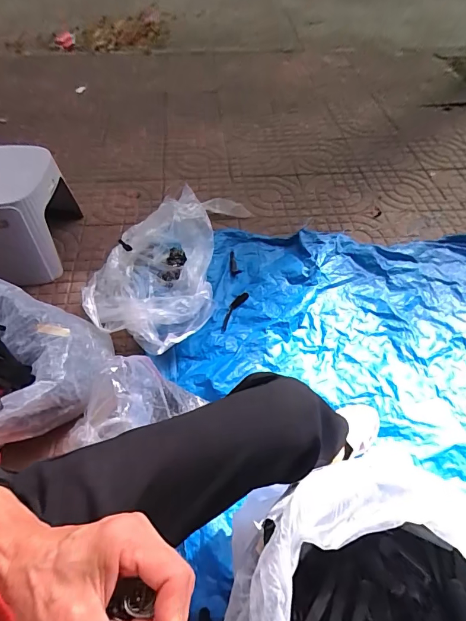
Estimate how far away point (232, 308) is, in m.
1.02
